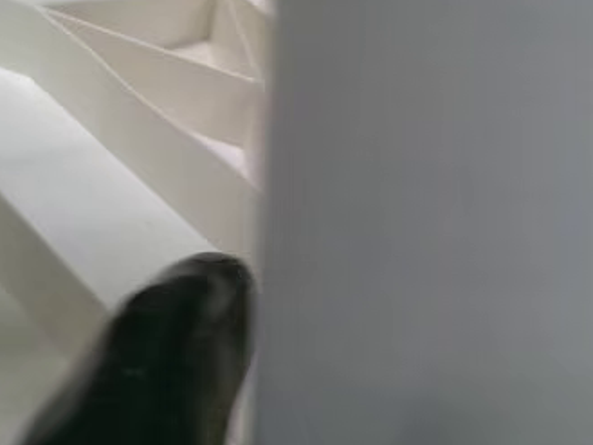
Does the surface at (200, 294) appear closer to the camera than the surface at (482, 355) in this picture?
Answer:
No
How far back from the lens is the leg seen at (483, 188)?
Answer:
0.052 metres
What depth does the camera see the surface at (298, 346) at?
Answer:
0.062 metres
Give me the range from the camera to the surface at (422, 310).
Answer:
0.055 metres
